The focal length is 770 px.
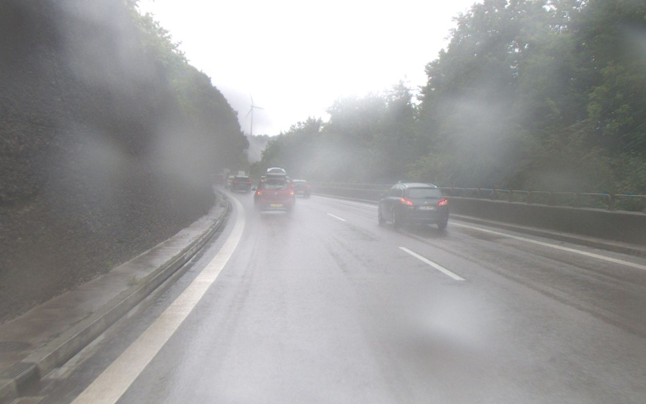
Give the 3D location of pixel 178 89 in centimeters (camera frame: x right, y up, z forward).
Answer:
(-615, 458, 3289)

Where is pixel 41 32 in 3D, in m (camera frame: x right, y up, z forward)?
(-4.04, 2.32, 11.10)

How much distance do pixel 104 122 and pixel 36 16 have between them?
308cm

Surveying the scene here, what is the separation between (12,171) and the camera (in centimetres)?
841

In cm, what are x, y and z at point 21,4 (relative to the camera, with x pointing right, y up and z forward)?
(-413, 258, 1060)

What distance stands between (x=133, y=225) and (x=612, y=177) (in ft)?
95.4

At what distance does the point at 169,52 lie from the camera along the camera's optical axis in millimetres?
25385

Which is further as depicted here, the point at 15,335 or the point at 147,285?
the point at 147,285

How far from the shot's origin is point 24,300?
770 centimetres

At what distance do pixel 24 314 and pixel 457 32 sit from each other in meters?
60.4

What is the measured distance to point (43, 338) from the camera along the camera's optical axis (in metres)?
6.94

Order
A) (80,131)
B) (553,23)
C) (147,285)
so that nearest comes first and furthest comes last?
(147,285) < (80,131) < (553,23)

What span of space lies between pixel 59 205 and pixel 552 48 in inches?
1790

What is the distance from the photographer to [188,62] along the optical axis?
25.5 meters

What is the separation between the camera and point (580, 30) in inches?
1888

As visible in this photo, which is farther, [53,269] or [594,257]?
[594,257]

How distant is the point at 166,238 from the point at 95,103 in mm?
4450

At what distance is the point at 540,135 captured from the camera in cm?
5005

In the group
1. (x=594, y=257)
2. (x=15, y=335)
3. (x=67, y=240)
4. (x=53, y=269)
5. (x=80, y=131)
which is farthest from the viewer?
(x=594, y=257)

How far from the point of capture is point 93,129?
12.9 metres

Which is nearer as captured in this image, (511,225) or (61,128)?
(61,128)

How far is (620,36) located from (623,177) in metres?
10.2

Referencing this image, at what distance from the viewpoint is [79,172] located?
11.1m
